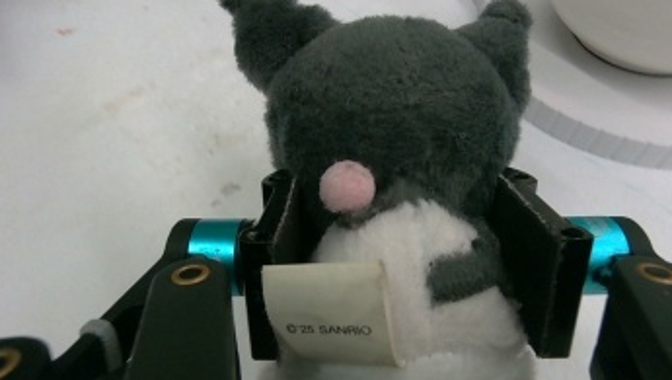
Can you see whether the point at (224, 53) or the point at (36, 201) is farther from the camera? the point at (224, 53)
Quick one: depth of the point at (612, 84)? 20.5 centimetres
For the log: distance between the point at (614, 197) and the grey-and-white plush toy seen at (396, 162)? 16.2 centimetres
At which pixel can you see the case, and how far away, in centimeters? no case visible
